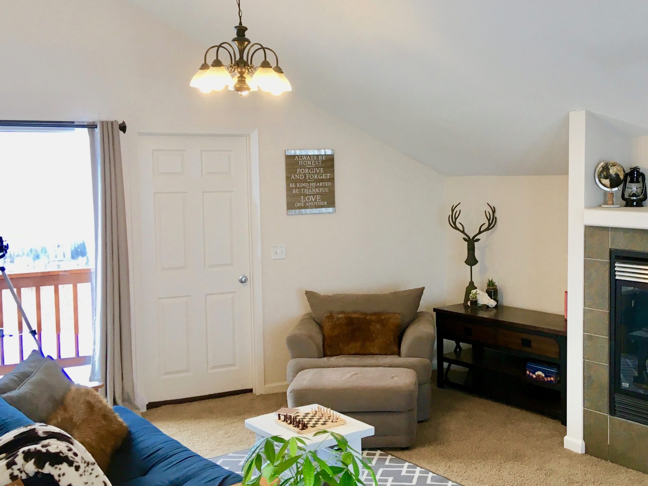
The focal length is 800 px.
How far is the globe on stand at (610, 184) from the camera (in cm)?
441.8
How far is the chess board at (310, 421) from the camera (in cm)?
398.6
